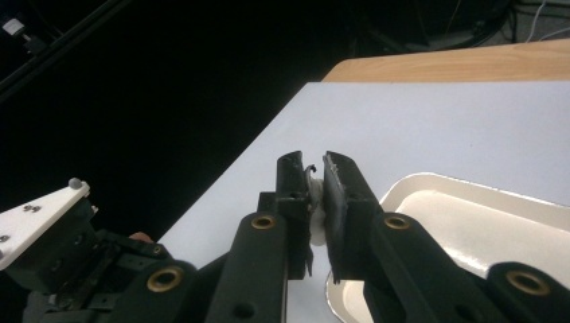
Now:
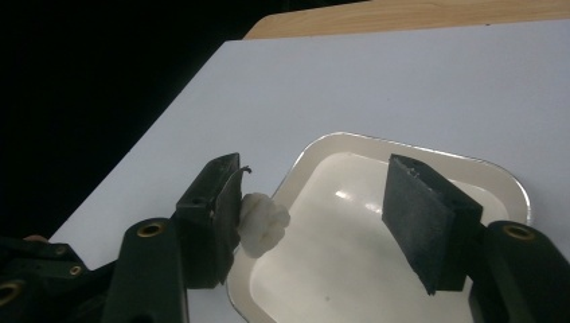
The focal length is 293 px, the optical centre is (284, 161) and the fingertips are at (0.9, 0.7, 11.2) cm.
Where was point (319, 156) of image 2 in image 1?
[406, 192]
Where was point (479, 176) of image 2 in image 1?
[567, 222]
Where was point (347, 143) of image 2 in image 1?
[433, 182]
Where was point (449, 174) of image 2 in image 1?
[537, 217]
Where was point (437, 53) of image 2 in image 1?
[522, 105]
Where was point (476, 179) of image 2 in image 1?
[565, 224]
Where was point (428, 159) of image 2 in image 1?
[514, 202]
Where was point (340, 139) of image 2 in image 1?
[427, 178]
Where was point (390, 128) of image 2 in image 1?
[474, 172]
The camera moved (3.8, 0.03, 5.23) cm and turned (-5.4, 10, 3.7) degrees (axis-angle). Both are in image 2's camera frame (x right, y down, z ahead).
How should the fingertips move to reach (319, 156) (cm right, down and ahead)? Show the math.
Same point in image 1: (406, 192)
Lens distortion: small
Without the rotation = (406, 192) rotated by (5.4, -10, -3.7) degrees = (350, 157)
Disparity in x = 350 - 319 = 31 px
Pixels from centre = 350 - 284 = 66 px
Depth = (focal length * move right - pixels from centre * move ahead) / disparity = (293 * 3.8 - 66 * 5.23) / 31 = (1113.4 - 345.18) / 31 = 768.22 / 31 = 24.8 cm
Right of the camera = (x - centre x) * depth / focal length = (319 - 284) * 24.8 / 293 = 3.0 cm
Down from the camera = (y - centre y) * depth / focal length = (156 - 161) * 24.8 / 293 = -0.4 cm
Offset = (right, down, depth) - fingertips = (3.0, -0.4, 24.8) - (0.9, 0.7, 11.2) = (2.1, -1.1, 13.6) cm
Would the fingertips close on that exact spot? no
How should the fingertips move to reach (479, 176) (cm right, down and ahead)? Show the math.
Same point in image 1: (567, 222)
Lens distortion: small
Without the rotation = (567, 222) rotated by (5.4, -10, -3.7) degrees = (481, 173)
Disparity in y = 173 - 176 = -3 px, too small to triangulate
Depth by eye ~ 17.2 cm
Right of the camera = (x - centre x) * depth / focal length = (479 - 284) * 17.2 / 293 = 11.4 cm
Down from the camera = (y - centre y) * depth / focal length = (176 - 161) * 17.2 / 293 = 0.9 cm
Offset = (right, down, depth) - fingertips = (11.4, 0.9, 17.2) - (0.9, 0.7, 11.2) = (10.5, 0.2, 6.0) cm
Would the fingertips close on that exact spot? no
